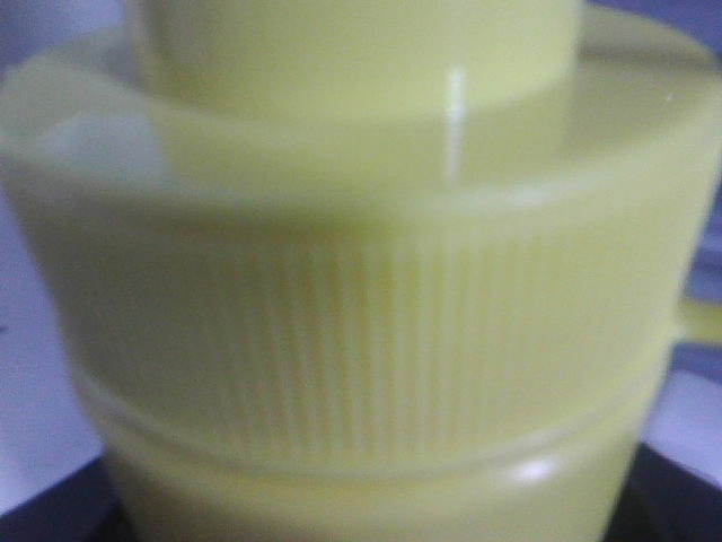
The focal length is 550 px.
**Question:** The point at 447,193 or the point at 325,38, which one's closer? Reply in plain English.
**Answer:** The point at 447,193 is in front.

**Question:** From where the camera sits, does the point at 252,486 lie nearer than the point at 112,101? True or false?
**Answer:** true

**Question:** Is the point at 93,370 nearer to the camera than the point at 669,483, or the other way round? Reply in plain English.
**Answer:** That's the point at 669,483.

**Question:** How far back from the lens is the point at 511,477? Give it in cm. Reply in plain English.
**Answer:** Roughly 7cm.

